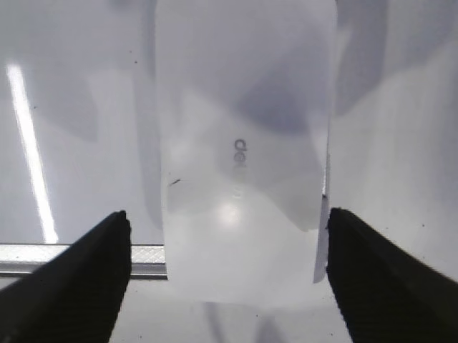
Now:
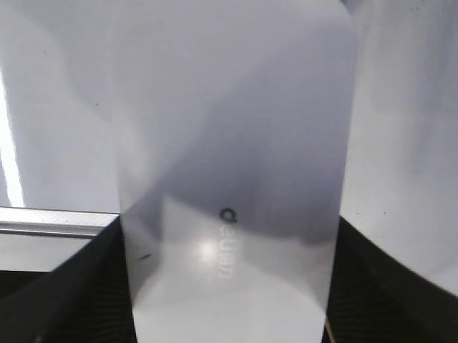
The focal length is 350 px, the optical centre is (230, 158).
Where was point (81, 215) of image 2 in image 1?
[35, 248]
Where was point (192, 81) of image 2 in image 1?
out of view
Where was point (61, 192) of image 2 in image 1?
[11, 221]
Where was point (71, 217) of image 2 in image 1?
[24, 251]
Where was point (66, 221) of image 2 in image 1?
[19, 257]
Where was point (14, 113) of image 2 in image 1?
out of view
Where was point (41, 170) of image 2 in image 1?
out of view
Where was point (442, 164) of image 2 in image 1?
out of view
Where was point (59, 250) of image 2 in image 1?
hidden
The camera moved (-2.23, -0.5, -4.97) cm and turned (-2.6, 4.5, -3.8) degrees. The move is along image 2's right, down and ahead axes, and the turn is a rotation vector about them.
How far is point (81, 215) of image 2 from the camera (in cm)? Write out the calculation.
Same point in image 1: (35, 248)
Lens distortion: small
Without the rotation = (35, 248) rotated by (2.6, -4.5, 3.8) degrees = (-6, 221)
Shift in x = -6 - 81 = -87 px
Pixels from centre = -6 - 230 = -236 px
Depth = (focal length * move right - pixels from centre * move ahead) / shift = (350 * (-2.23) - (-236) * (-4.97)) / (-87) = (-780.5 - 1172.92) / (-87) = -1953.42 / (-87) = 22.5 cm
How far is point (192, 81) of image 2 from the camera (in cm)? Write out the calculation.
Same point in image 1: out of view, so can't triangulate
Depth ~ 8.4 cm
